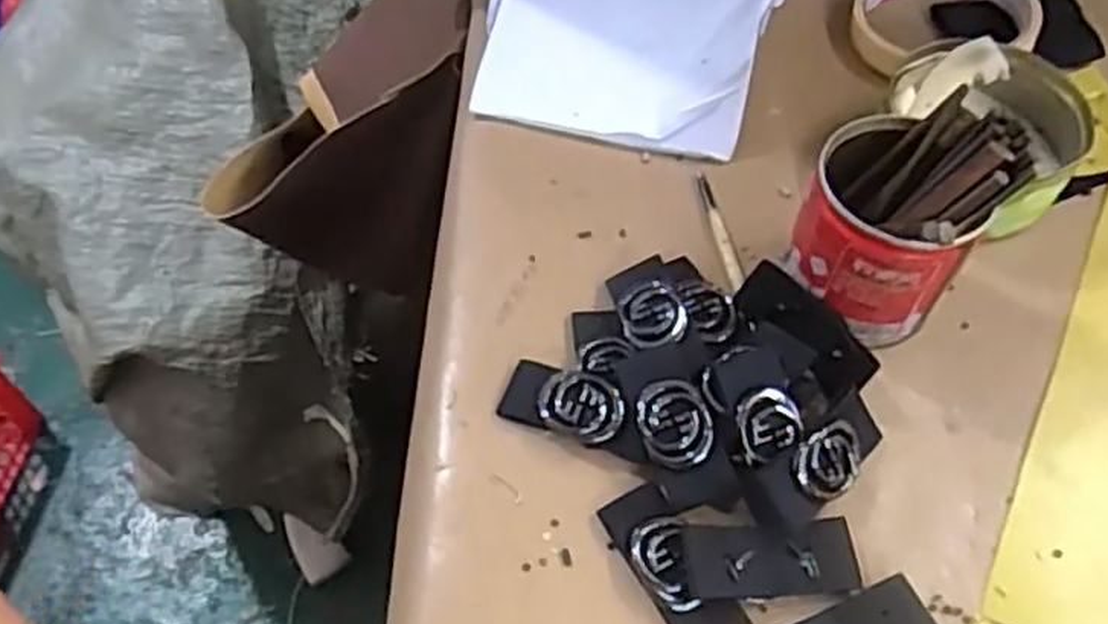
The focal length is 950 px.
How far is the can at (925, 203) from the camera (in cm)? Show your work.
Endpoints: (1011, 119), (851, 331)
True span ≈ 10.3 cm
Apparent span = √((1011 − 851)² + (331 − 119)²) = 266 px
Distance = focal length × true span / apparent span = 950 × 10.3 / 266 = 36.8 cm
